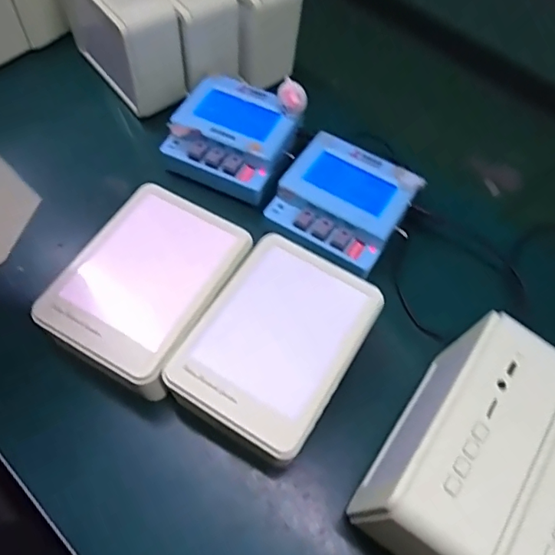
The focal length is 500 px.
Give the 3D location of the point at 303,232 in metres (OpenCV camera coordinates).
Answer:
(0.021, -0.037, 0.419)

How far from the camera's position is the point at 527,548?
0.24m

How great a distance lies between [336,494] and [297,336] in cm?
11.2

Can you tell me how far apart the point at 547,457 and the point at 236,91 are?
1.265 ft

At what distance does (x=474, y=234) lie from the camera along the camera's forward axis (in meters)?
0.45

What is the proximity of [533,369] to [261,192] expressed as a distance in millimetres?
259

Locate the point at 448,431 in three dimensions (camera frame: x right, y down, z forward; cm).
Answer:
(9.1, 8.2, 26.6)

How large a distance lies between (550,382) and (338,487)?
15.6 cm

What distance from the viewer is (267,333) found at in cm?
34.7

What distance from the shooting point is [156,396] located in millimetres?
373

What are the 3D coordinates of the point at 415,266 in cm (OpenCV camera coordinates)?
(11.8, -1.0, 43.1)

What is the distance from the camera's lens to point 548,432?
27.1 centimetres

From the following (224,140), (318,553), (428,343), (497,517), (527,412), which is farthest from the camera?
(224,140)

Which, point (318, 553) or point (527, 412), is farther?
point (318, 553)

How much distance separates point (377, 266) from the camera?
42.1 centimetres

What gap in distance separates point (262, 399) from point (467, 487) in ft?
0.42

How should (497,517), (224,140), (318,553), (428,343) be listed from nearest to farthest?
(497,517) → (318,553) → (428,343) → (224,140)

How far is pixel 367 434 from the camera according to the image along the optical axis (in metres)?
0.36

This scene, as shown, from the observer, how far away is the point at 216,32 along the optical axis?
472 mm

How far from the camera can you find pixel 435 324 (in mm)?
415

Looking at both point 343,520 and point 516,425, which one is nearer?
point 516,425

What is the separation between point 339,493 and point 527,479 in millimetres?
132

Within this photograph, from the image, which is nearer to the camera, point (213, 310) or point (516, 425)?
point (516, 425)
